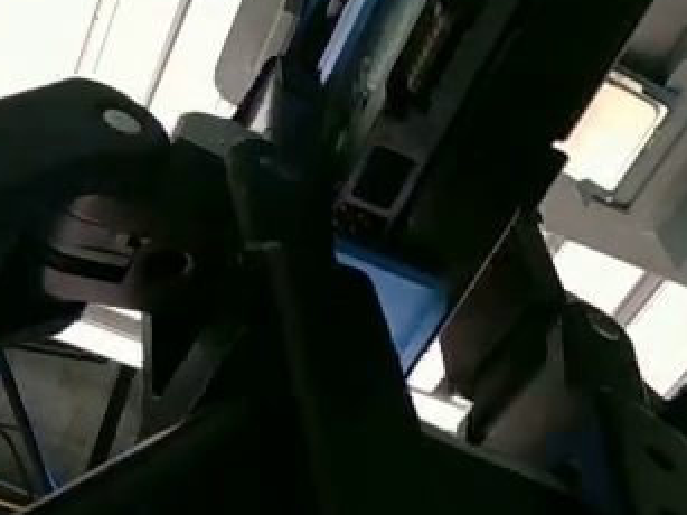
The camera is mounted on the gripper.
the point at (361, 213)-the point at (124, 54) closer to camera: the point at (361, 213)
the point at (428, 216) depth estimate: 11 cm
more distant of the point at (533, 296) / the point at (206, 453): the point at (533, 296)
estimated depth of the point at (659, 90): 25 cm
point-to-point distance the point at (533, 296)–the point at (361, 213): 3 cm
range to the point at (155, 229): 11 cm
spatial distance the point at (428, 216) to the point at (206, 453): 4 cm
